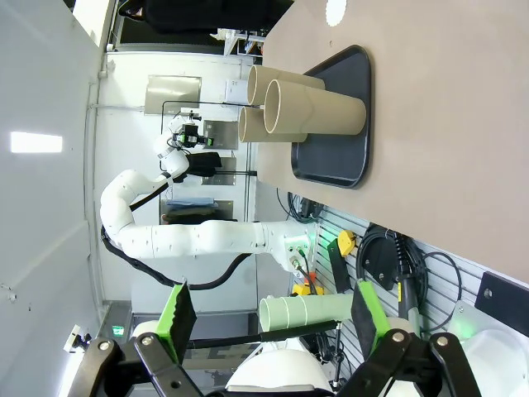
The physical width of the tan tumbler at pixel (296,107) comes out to 73 mm.
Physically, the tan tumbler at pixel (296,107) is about 171 mm in length.
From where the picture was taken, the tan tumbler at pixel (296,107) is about 431 mm away.
